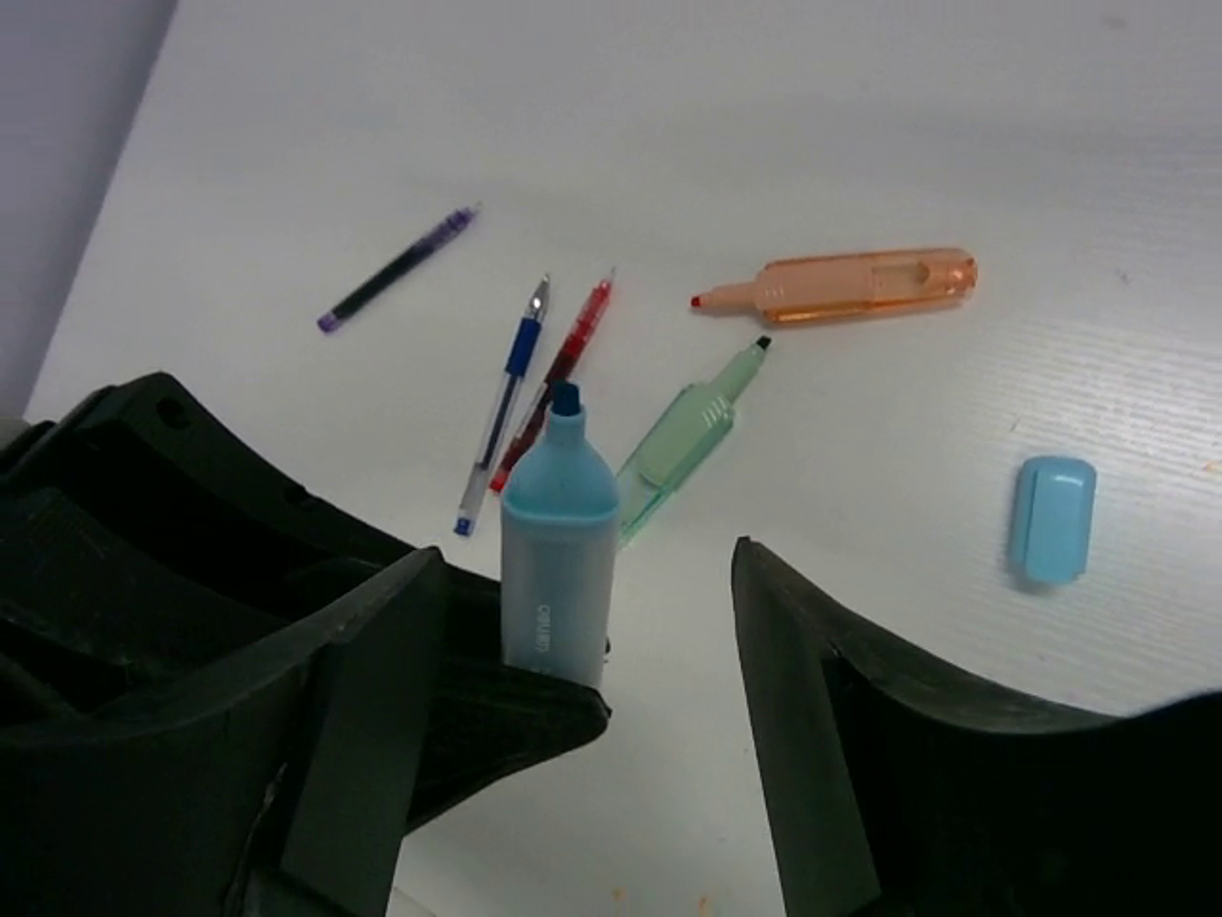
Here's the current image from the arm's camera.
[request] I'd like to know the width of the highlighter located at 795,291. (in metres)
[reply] 0.025 m
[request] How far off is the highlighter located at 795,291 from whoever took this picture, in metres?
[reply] 0.316 m
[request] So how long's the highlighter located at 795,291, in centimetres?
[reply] 11.7 cm
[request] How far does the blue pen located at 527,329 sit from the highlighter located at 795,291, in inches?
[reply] 5.3 in
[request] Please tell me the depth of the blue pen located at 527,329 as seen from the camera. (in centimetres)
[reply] 37.7 cm
